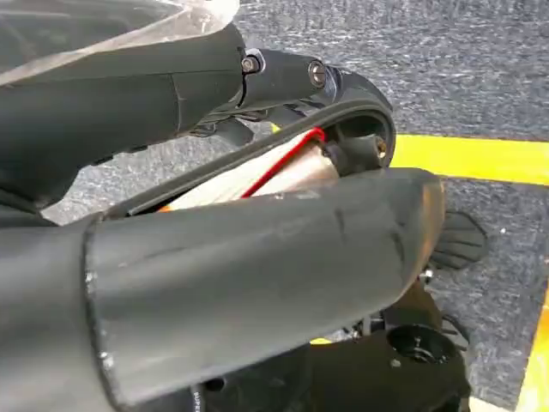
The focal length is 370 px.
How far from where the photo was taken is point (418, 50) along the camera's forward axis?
0.621 meters

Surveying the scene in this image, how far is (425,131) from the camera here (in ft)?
2.092

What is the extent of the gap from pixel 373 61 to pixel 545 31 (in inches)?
10.15

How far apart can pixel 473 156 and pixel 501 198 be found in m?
0.082

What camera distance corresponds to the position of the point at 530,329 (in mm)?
607

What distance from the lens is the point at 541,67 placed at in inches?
20.79

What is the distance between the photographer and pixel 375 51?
0.661 meters

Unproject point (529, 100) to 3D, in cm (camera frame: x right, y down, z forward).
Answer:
(38.6, -15.9, 54.5)

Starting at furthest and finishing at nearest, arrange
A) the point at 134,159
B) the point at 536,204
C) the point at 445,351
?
the point at 134,159 > the point at 536,204 > the point at 445,351

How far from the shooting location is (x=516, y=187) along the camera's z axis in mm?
578

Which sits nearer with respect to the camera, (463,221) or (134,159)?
(463,221)

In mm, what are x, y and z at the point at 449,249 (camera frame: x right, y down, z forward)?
(309, 77, 645)

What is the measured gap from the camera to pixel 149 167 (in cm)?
108.9

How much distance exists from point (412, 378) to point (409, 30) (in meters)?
0.581

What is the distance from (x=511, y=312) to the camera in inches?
24.35

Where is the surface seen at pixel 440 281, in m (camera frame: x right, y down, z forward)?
(0.308, 0.141, 0.675)

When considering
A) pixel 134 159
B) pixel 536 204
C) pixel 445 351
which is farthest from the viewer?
pixel 134 159

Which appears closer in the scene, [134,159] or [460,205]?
[460,205]

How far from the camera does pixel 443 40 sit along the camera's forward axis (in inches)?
23.46

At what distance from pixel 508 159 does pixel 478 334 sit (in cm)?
31.8

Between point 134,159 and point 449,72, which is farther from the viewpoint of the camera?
point 134,159

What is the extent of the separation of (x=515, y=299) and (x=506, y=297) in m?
0.013

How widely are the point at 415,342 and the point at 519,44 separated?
0.497 m
